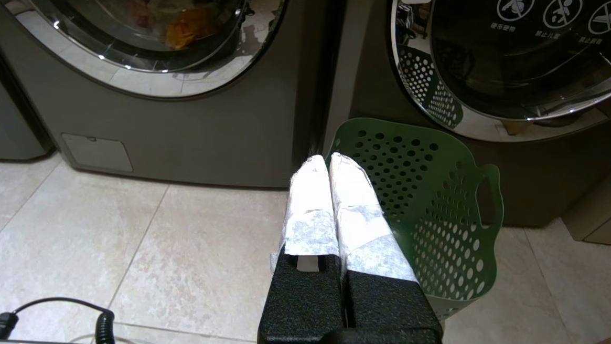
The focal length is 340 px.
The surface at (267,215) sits 88.6cm from the camera.
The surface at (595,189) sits 87.1cm from the camera.
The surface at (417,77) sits 63.2cm from the camera.
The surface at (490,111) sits 66.0cm from the camera.
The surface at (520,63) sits 60.5cm from the camera.
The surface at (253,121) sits 76.8cm from the camera.
